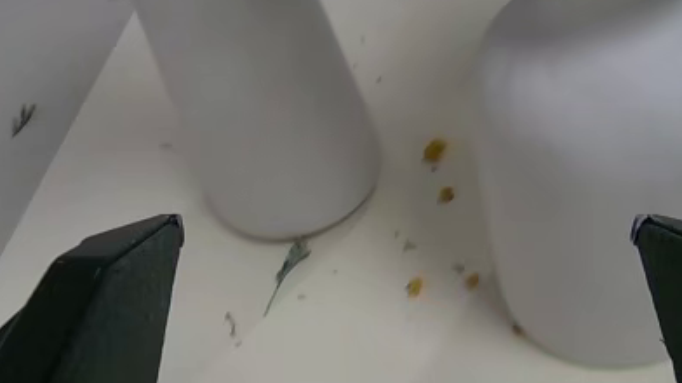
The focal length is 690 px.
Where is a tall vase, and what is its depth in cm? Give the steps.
Position in the image: (279, 141)
Endpoints: (168, 91), (327, 21)
Size in the image = √((327 − 168)² + (91 − 21)²) = 174 px
Physical size ≈ 6.4 cm
Distance = focal length × physical size ÷ size in the image = 690 × 6.4 ÷ 174 = 25.4 cm
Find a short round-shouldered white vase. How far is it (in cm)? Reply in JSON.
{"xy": [630, 89], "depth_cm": 15.1}
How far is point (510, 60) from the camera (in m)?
0.171
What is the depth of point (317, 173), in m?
0.271
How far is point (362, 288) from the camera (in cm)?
26.7
